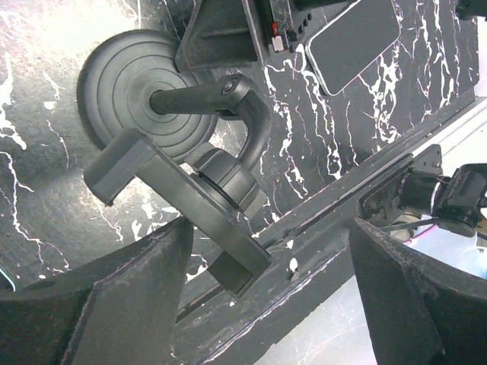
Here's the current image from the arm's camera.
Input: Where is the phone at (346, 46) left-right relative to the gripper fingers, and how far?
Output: right 8.5 cm
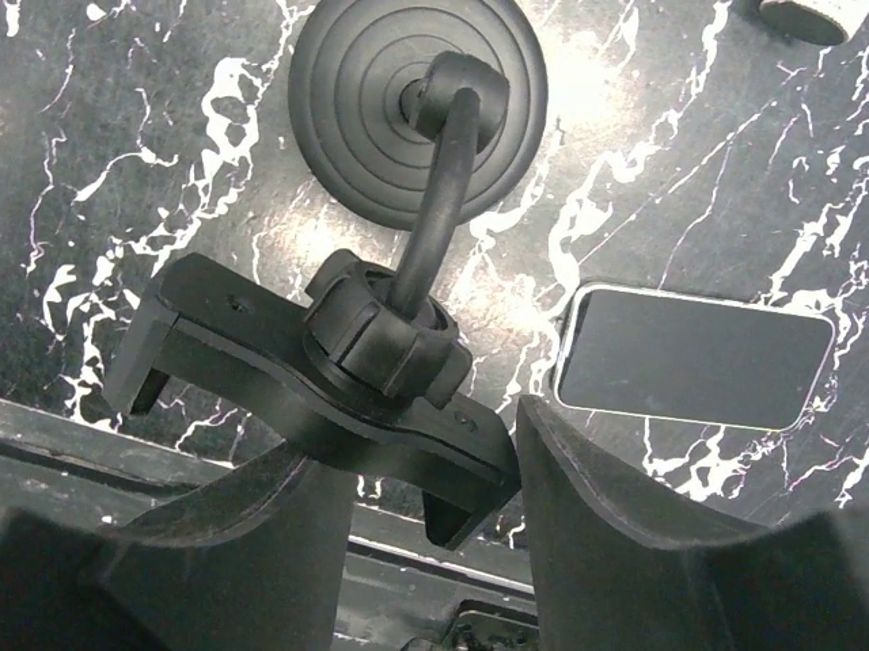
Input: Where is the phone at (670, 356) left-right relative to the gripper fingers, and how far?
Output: right 12.5 cm
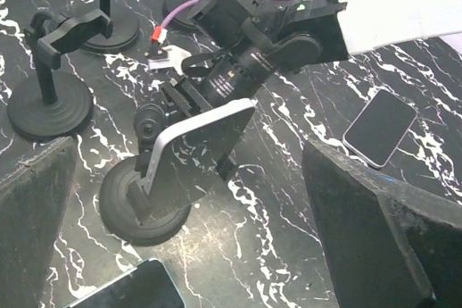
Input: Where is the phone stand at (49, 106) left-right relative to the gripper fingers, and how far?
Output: left 19.1 cm
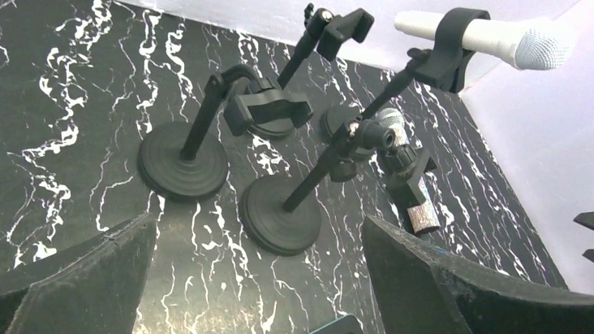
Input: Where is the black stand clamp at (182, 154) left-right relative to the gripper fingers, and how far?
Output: left 9.6 cm
